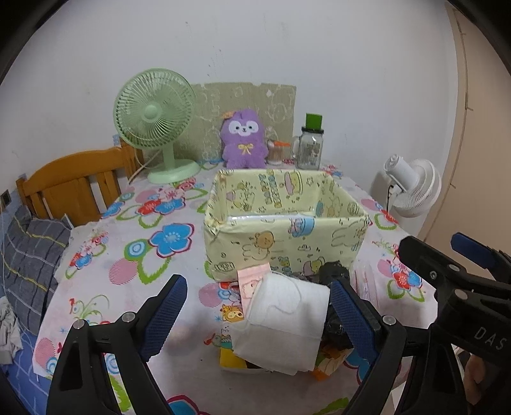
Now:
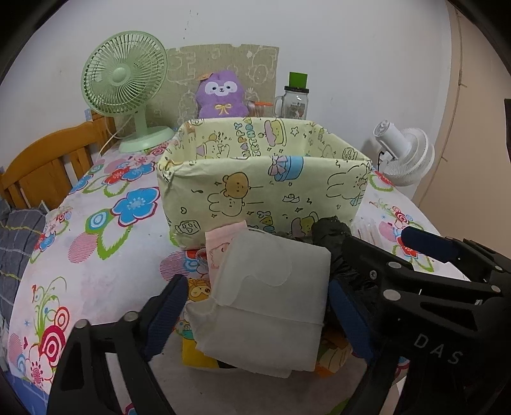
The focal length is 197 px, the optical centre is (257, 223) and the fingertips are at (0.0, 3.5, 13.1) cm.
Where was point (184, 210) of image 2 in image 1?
[223, 255]
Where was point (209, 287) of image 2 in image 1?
[242, 312]
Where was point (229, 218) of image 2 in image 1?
[257, 261]
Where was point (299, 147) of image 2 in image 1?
[313, 195]
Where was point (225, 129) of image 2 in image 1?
[251, 179]
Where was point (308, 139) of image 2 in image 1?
[321, 188]
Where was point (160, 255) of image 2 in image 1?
[198, 284]
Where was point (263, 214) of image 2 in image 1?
[282, 259]
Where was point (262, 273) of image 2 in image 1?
[281, 303]
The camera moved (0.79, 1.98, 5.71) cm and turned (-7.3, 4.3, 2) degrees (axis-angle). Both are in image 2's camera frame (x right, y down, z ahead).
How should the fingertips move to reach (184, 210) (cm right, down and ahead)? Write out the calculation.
Same point in image 1: (223, 255)
Lens distortion: too large to triangulate
Estimated depth ≈ 15.2 cm
Right of the camera ≈ -5.9 cm
Down from the camera ≈ -1.0 cm
From the fingertips = (right, down, depth) − fingertips = (-5.9, -1.0, 15.2) − (0.0, 3.5, 13.1) = (-5.9, -4.5, 2.1) cm
Between the fingers? no
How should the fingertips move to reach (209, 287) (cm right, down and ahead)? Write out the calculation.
Same point in image 1: (242, 312)
Lens distortion: small
Corrected for the turn = (242, 312) rotated by (7.3, -4.3, -2) degrees = (231, 285)
Shift in x = 231 − 209 = 22 px
Pixels from centre = 231 − 257 = -26 px
Depth = (focal length × move right − pixels from centre × move ahead) / shift = (197 × 0.79 − (-26) × 5.71) / 22 = (155.63 − (-148.46)) / 22 = 304.09 / 22 = 13.8 cm
Right of the camera ≈ -3.5 cm
Down from the camera ≈ 4.8 cm
From the fingertips = (right, down, depth) − fingertips = (-3.5, 4.8, 13.8) − (0.0, 3.5, 13.1) = (-3.5, 1.3, 0.7) cm
Between the fingers? maybe
